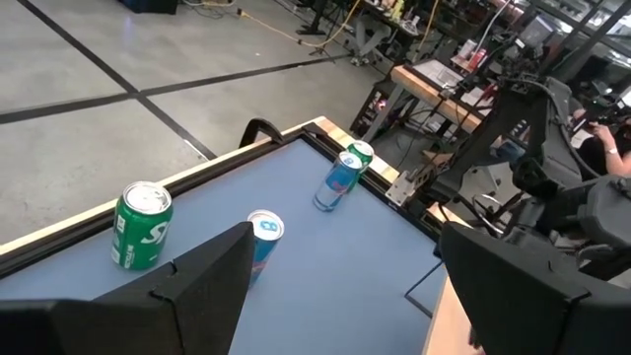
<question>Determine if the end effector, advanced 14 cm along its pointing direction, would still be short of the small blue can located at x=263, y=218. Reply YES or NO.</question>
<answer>YES.</answer>
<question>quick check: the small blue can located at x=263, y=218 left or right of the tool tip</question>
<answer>left</answer>
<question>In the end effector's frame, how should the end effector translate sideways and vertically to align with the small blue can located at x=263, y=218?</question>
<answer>Left: 8.7 cm, down: 14.3 cm.</answer>
